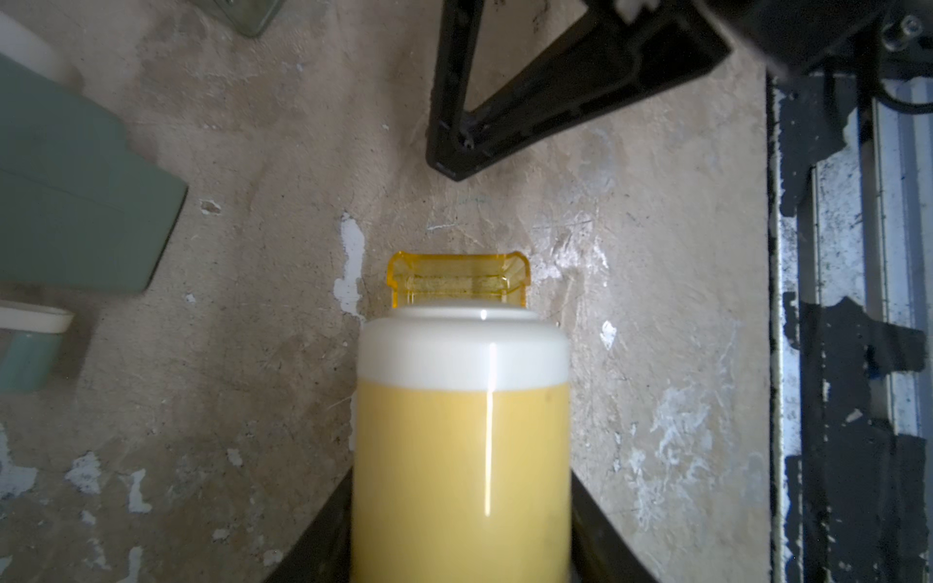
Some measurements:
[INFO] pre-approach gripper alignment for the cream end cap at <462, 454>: 0 millimetres left, 34 millimetres up.
